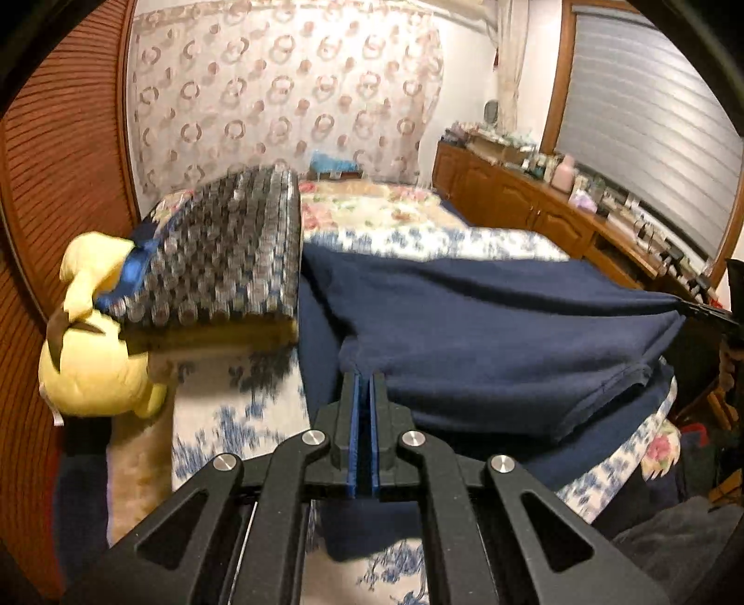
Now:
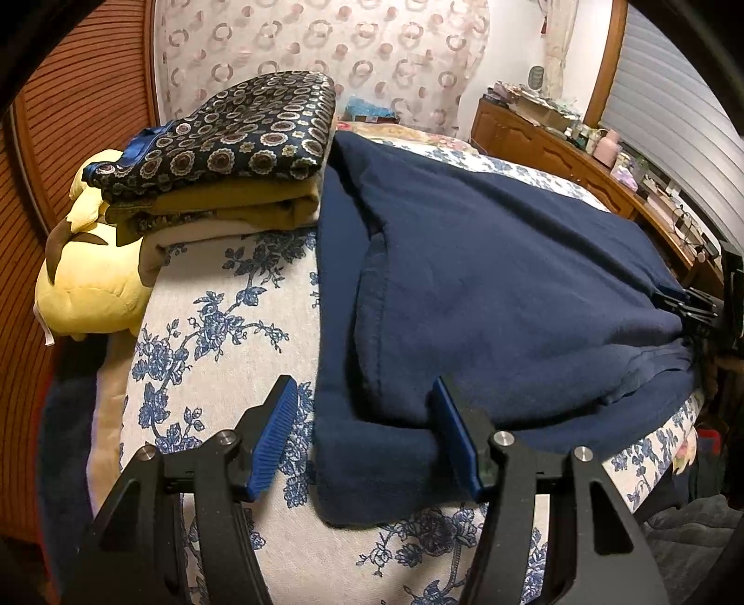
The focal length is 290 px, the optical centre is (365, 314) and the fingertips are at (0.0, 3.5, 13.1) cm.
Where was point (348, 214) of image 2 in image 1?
[320, 321]
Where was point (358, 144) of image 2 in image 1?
[323, 257]
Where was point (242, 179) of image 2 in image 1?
[236, 324]
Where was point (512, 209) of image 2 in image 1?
[465, 289]
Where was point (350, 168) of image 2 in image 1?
[318, 280]
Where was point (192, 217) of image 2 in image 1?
[196, 343]
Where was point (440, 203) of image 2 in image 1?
[397, 303]
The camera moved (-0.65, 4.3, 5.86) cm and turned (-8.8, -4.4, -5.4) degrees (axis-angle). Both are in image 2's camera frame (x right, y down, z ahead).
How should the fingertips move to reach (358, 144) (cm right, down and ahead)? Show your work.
Match in image 1: (323, 257)
Lens distortion: too large to triangulate
Depth ≈ 22.1 cm
Right of the camera ≈ -0.6 cm
Down from the camera ≈ -14.8 cm
From the fingertips = (right, down, depth) - fingertips = (-0.6, -14.8, 22.1) - (0.0, 3.5, 13.1) = (-0.6, -18.3, 9.0) cm
Between the fingers? no
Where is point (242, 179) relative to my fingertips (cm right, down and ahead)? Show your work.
Match in image 1: (236, 324)
Lens distortion: too large to triangulate
Depth ≈ 13.8 cm
Right of the camera ≈ -6.9 cm
Down from the camera ≈ -7.5 cm
From the fingertips = (right, down, depth) - fingertips = (-6.9, -7.5, 13.8) - (0.0, 3.5, 13.1) = (-6.9, -11.0, 0.7) cm
Between the fingers? no
